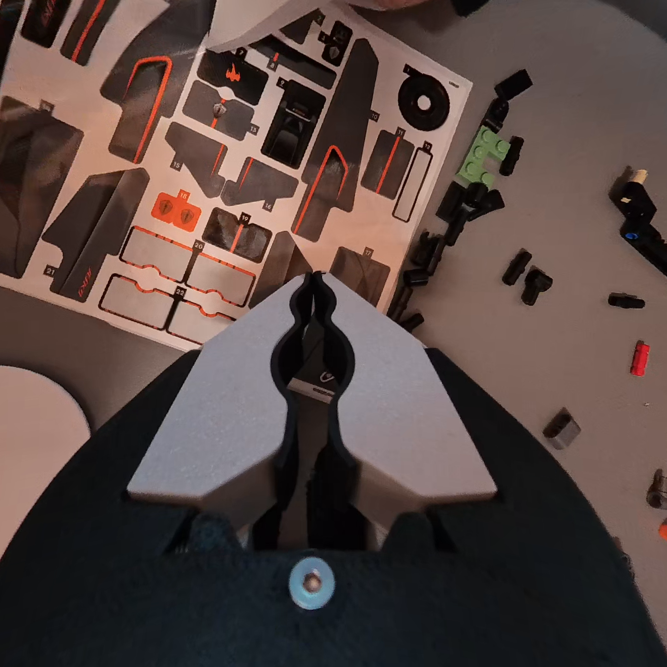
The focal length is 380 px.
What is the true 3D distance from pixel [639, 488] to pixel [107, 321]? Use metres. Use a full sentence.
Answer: The real-world distance between pixel [639, 488] and pixel [107, 321] is approximately 0.258 metres.
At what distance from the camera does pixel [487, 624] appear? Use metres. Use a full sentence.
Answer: The estimated depth of pixel [487, 624] from the camera is 0.048 metres.
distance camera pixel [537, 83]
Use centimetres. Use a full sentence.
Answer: Looking through the camera, pixel [537, 83] is about 17.3 centimetres away.
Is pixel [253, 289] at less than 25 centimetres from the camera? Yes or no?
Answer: yes
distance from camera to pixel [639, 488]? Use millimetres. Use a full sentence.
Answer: From where the picture was taken, pixel [639, 488] is about 204 millimetres away.
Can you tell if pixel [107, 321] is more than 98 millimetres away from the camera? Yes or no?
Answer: yes
